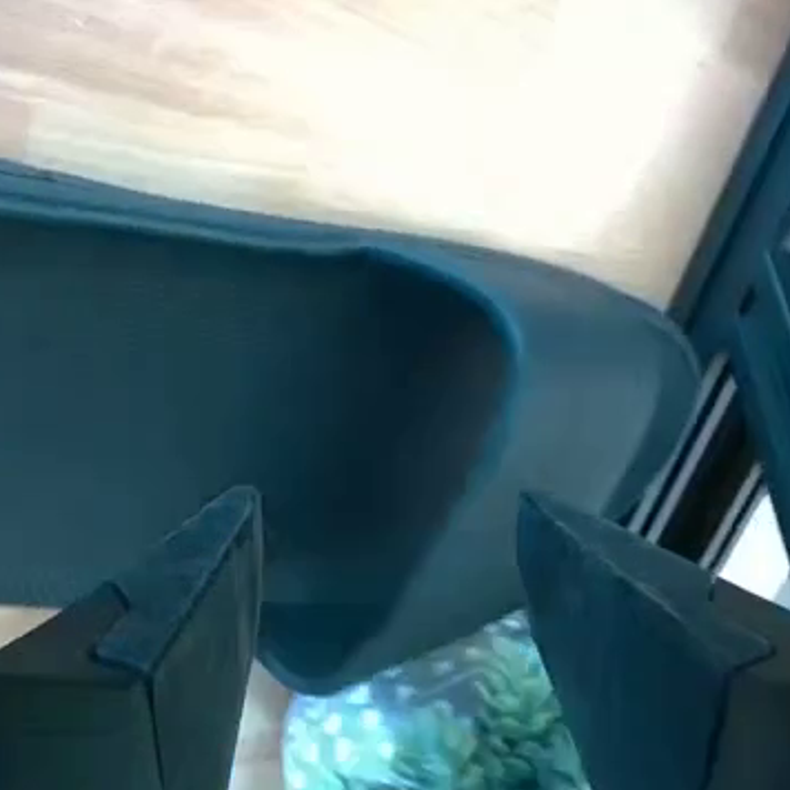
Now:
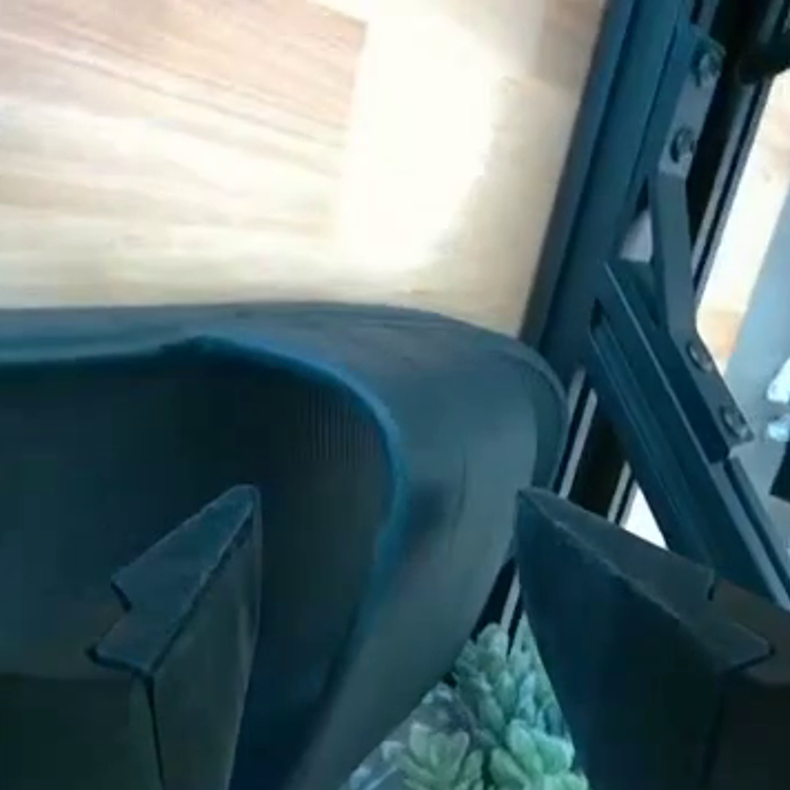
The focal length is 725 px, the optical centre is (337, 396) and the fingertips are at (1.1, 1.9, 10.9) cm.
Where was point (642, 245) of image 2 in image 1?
out of view
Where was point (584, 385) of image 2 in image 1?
[724, 369]
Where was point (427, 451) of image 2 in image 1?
[552, 387]
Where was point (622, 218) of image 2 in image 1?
out of view
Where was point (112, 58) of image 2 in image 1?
[340, 13]
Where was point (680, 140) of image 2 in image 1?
out of view
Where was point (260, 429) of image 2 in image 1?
[410, 349]
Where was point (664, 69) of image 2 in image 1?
out of view
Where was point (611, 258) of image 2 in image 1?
[772, 247]
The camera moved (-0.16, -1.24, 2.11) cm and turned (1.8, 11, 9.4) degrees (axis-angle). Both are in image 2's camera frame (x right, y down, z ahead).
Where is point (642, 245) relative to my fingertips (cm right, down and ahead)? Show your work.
Same point in image 1: out of view, so can't triangulate
Depth by eye ≈ 21.5 cm
Right of the camera = (x - centre x) · depth / focal length = (642 - 337) · 21.5 / 725 = 9.0 cm
Down from the camera = (y - centre y) · depth / focal length = (245 - 396) · 21.5 / 725 = -4.5 cm
Offset = (right, down, depth) - fingertips = (9.0, -4.5, 21.5) - (1.1, 1.9, 10.9) = (7.9, -6.4, 10.6) cm
Between the fingers? no
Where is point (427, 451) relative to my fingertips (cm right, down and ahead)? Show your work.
Same point in image 1: (552, 387)
Lens distortion: small
Without the rotation = (552, 387) rotated by (-1.8, -11, -9.4) degrees = (405, 387)
Shift in y = 387 - 451 = -64 px
Pixels from centre = 387 - 396 = -9 px
Depth = (focal length · move down - pixels from centre · move ahead) / shift = (725 · (-1.24) - (-9) · 2.11) / (-64) = (-899 - (-18.99)) / (-64) = -880.01 / (-64) = 13.8 cm
Right of the camera = (x - centre x) · depth / focal length = (427 - 337) · 13.8 / 725 = 1.7 cm
Down from the camera = (y - centre y) · depth / focal length = (451 - 396) · 13.8 / 725 = 1.0 cm
Offset = (right, down, depth) - fingertips = (1.7, 1.0, 13.8) - (1.1, 1.9, 10.9) = (0.6, -0.9, 2.9) cm
Between the fingers? no
